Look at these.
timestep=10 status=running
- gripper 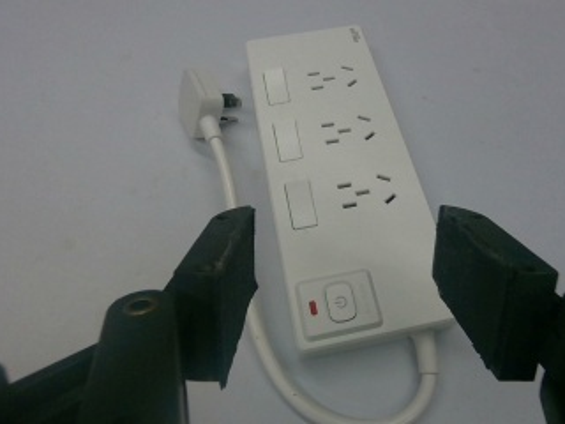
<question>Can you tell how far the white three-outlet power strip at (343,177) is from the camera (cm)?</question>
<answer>22.0 cm</answer>
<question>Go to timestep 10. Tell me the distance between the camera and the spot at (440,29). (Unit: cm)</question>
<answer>30.6 cm</answer>
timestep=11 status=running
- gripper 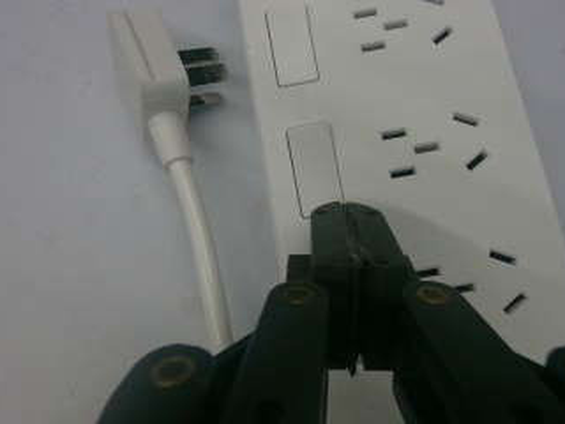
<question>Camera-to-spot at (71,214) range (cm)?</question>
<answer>15.4 cm</answer>
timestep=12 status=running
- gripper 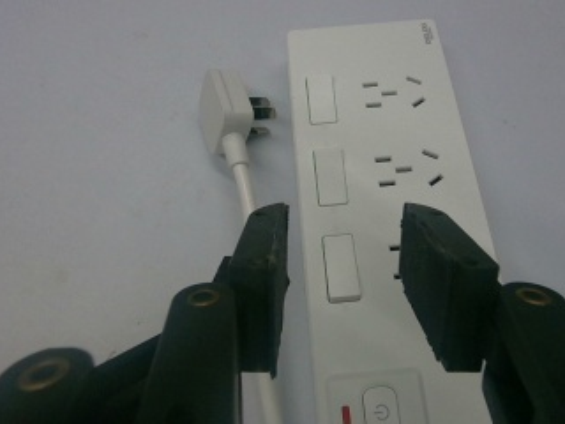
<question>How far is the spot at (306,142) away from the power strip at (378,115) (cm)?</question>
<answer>4.0 cm</answer>
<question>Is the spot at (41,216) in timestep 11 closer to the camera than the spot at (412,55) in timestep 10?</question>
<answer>yes</answer>
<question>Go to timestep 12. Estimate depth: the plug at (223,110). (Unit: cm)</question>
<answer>18.6 cm</answer>
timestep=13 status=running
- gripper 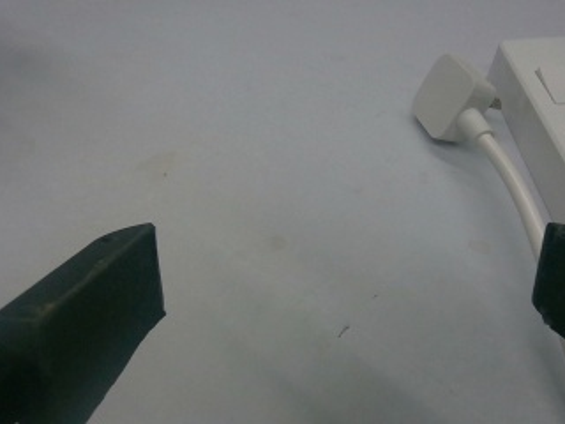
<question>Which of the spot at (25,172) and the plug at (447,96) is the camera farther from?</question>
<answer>the spot at (25,172)</answer>
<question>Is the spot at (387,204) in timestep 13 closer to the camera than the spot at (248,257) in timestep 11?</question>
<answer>no</answer>
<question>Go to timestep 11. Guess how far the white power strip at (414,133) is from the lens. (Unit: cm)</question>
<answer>11.9 cm</answer>
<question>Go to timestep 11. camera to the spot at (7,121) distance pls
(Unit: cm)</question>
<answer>16.4 cm</answer>
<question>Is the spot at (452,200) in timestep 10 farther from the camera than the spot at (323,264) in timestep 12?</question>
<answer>yes</answer>
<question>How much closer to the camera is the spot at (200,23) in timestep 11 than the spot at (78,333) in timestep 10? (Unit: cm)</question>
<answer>5.3 cm</answer>
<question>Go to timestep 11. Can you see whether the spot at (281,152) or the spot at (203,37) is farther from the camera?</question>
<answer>the spot at (203,37)</answer>
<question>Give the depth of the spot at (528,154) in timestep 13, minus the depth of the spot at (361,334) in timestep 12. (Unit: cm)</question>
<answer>2.5 cm</answer>
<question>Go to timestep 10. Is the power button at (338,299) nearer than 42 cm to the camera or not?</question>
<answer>yes</answer>
